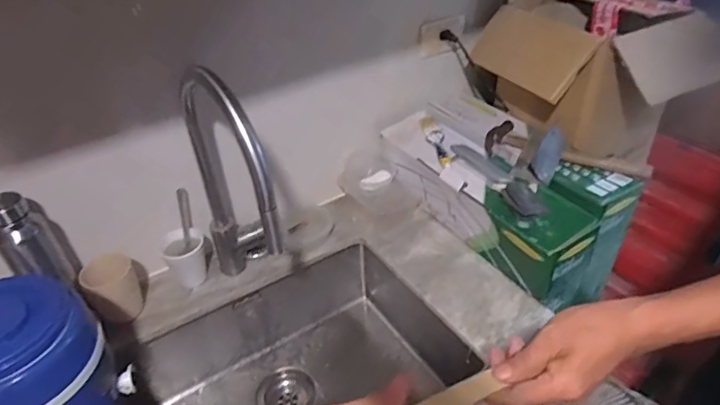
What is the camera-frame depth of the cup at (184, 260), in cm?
88.0
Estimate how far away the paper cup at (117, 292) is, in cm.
81.7
